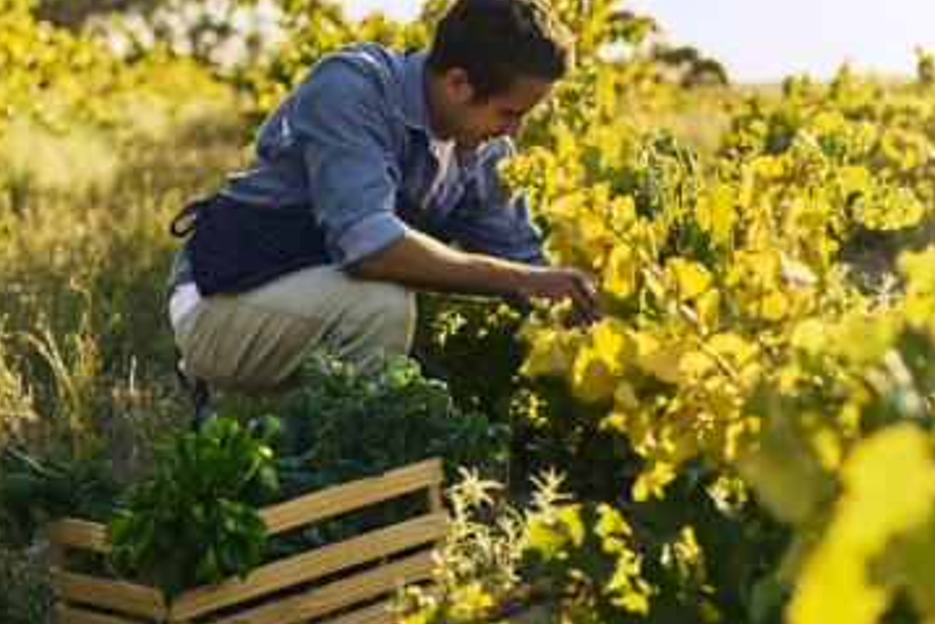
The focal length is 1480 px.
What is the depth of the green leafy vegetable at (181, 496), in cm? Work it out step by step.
Endpoints: (191, 425), (191, 589)
Physical size ≈ 27.9 cm
Size in the image = 589 - 425 = 164 px
Depth = focal length * physical size / size in the image = 1480 * 27.9 / 164 = 251.8 cm
